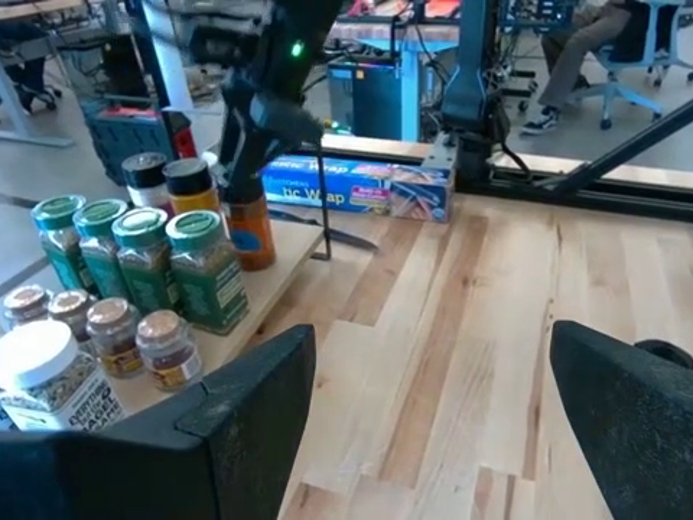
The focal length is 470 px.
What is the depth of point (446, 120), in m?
0.682
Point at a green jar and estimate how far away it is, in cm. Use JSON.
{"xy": [96, 217], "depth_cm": 39.9}
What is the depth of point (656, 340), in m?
0.477
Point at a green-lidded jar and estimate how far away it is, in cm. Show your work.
Position in the image: (204, 260)
Edges: (190, 213), (224, 334)
Size in pixels = √((224 − 190)² + (334 − 213)²) = 126 px
True size ≈ 11.3 cm
Depth = focal length × true size ÷ size in pixels = 470 × 11.3 ÷ 126 = 42.2 cm
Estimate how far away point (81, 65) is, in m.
3.497
